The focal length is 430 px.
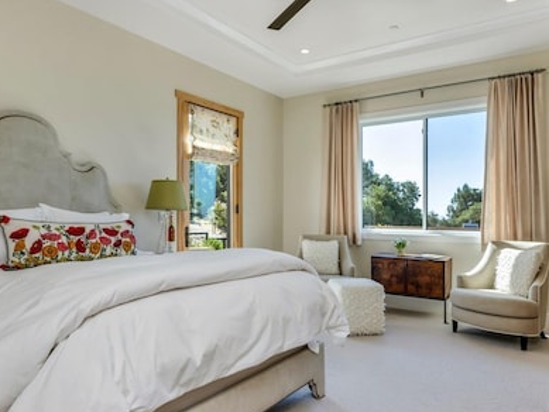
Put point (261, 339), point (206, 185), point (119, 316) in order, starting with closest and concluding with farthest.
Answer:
point (119, 316) → point (261, 339) → point (206, 185)

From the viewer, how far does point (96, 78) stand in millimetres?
3816

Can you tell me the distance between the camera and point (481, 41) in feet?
13.6

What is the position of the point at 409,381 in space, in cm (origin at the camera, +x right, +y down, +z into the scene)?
(91, 118, 284)

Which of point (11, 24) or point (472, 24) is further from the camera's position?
point (472, 24)

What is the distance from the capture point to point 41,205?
3.12 meters

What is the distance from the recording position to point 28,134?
10.6ft

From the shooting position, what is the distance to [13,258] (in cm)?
255

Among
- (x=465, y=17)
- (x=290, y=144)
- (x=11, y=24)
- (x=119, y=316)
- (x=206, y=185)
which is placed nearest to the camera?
(x=119, y=316)

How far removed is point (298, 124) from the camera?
597cm

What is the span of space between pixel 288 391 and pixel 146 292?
3.62 ft

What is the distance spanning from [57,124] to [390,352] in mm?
3243

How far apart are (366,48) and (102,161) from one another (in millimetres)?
2900

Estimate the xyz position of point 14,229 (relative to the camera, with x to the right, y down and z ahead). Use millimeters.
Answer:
(-1558, 144, 2635)

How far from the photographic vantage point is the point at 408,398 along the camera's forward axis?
2.57m

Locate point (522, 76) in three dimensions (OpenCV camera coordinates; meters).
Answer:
(2.49, -1.29, 4.34)

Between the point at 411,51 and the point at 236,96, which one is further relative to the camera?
the point at 236,96

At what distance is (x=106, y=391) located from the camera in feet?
4.37

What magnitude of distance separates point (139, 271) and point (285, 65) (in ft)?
12.3

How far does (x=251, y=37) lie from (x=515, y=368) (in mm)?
3720

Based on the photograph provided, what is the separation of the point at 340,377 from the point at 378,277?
1969 millimetres

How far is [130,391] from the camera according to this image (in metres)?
1.40

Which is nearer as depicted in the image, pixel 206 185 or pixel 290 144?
pixel 206 185
